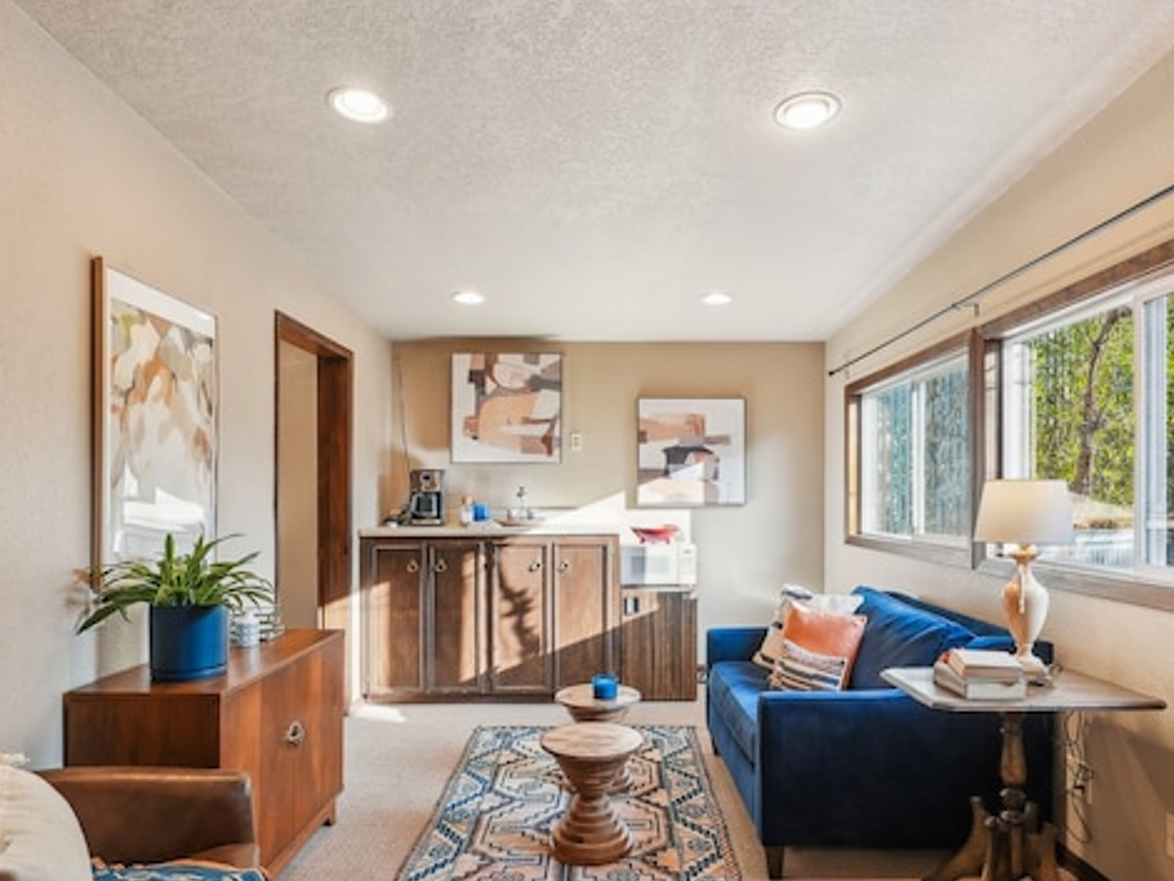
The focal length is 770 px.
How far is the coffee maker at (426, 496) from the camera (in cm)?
507.0
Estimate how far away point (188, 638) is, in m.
2.158
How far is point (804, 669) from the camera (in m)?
3.109
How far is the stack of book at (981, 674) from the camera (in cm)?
204.5
